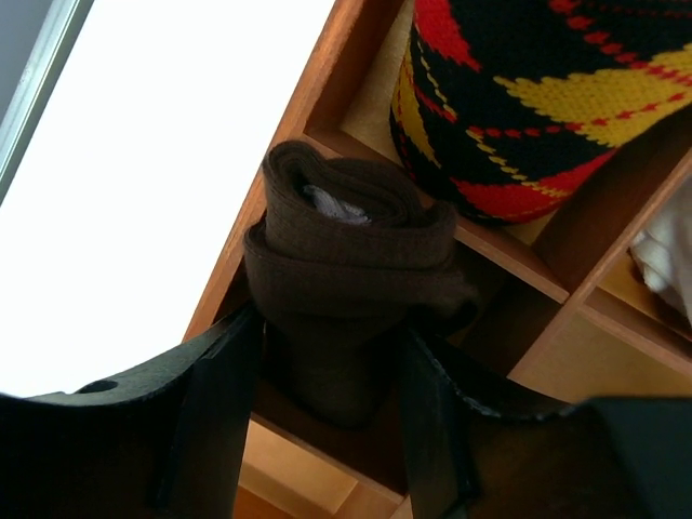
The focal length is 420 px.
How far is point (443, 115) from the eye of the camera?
0.098 m

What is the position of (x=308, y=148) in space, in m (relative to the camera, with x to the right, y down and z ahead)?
(-0.009, -0.028, 0.104)

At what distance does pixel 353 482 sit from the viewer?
19.4cm

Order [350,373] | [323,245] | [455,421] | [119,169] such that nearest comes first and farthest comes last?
[455,421] < [323,245] < [350,373] < [119,169]

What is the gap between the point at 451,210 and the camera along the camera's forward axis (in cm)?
10.2

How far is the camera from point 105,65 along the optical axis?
0.161 m

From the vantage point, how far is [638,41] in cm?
6.6

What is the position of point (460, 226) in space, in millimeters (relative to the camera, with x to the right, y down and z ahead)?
(30, -9, 109)

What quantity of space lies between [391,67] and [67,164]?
5.49 inches

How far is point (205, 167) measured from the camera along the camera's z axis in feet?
0.541

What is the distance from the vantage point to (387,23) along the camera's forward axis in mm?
133

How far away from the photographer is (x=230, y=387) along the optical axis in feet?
0.354

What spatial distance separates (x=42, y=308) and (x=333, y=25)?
192 mm

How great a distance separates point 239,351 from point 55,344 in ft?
0.478

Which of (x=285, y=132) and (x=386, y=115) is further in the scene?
(x=386, y=115)

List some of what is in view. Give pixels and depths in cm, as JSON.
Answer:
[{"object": "wooden tray", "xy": [324, 75], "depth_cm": 10.5}, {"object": "brown sock roll", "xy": [346, 249], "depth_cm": 9.7}]

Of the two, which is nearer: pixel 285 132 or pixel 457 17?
pixel 457 17

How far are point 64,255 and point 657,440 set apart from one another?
21.9 centimetres
